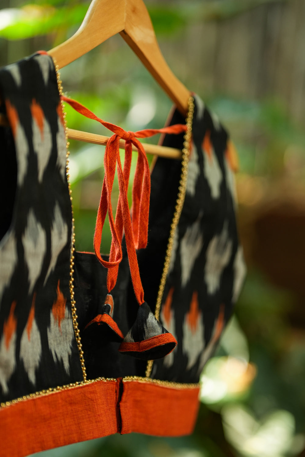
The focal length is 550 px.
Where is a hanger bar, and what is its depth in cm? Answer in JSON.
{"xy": [121, 146], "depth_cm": 57.9}
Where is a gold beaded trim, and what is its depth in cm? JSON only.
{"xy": [73, 235], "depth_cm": 55.2}
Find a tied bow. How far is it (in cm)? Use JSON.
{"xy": [132, 232], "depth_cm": 56.5}
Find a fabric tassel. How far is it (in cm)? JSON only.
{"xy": [148, 337], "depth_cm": 51.9}
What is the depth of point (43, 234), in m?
0.505
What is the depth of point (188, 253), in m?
0.643
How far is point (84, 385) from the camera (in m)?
0.539
